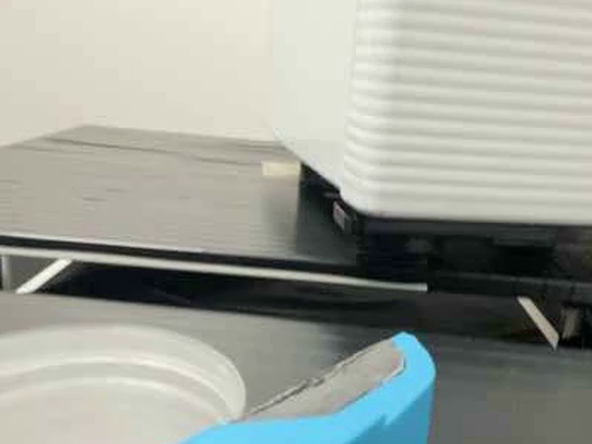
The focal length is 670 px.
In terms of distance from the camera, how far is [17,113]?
1049 mm

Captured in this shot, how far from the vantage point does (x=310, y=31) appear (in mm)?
443

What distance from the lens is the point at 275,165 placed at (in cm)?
69.0

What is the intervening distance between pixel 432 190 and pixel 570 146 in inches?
2.66

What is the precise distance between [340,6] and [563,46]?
114 mm

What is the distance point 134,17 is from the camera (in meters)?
0.999

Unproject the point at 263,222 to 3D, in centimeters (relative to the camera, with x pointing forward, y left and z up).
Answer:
(46.5, 2.3, 0.0)

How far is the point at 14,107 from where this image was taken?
104.7cm

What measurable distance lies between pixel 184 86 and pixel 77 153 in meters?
0.338

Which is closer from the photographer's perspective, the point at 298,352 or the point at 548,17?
the point at 298,352

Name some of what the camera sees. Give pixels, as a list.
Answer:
- lid (61, 392)

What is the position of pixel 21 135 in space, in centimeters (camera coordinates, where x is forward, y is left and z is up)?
(105.8, 42.0, 13.0)

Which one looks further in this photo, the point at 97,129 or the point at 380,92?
the point at 97,129

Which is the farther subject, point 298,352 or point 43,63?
point 43,63

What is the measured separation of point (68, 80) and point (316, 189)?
1.924ft

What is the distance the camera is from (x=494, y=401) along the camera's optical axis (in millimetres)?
223

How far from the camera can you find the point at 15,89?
1.040 m

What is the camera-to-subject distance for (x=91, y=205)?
0.476 metres
